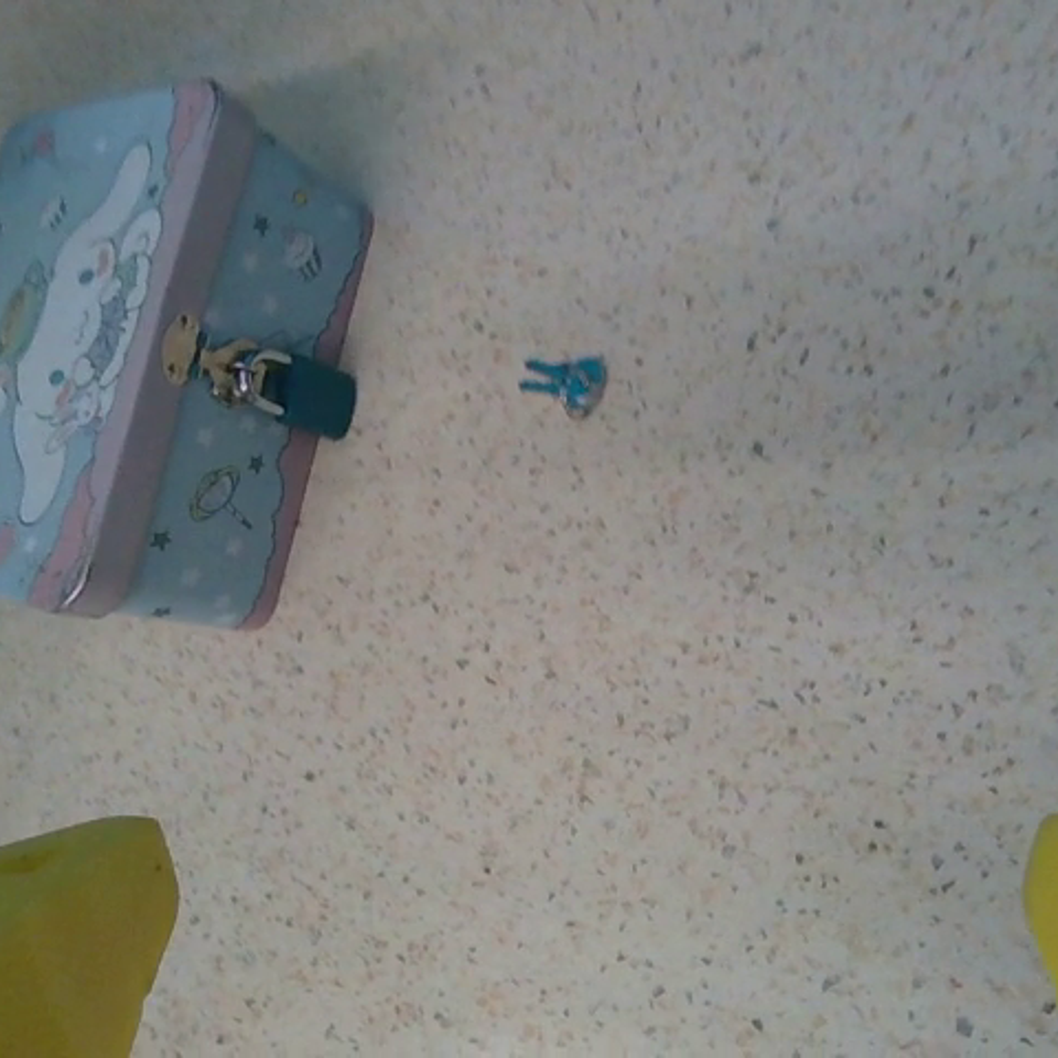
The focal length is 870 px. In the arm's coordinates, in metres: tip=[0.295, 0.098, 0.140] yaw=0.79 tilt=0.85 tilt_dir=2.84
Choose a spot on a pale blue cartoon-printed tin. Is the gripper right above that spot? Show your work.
Pale blue cartoon-printed tin: at (73, 483)
Spot straight below the gripper: (850, 809)
Offset right in the picture ~ -0.206 m
Offset up in the picture ~ 0.094 m
Picture right, in the arm's axes = (cos(yaw), sin(yaw)) = (cos(0.79), sin(0.79)) = (0.704, 0.710)
Picture up, in the arm's axes = (-sin(yaw), cos(yaw)) = (-0.710, 0.704)
Move = offset right * picture right + offset up * picture up = -0.206 * (0.704, 0.710) + 0.094 * (-0.710, 0.704) = (-0.212, -0.080) m
New position = tip + move = (0.295, 0.098) + (-0.212, -0.080) = (0.083, 0.018) m
Length of the move = sqrt((-0.212)**2 + (-0.080)**2) = 0.227 m
Lined up (within 0.02 m)? 0.227 >= 0.02, so no
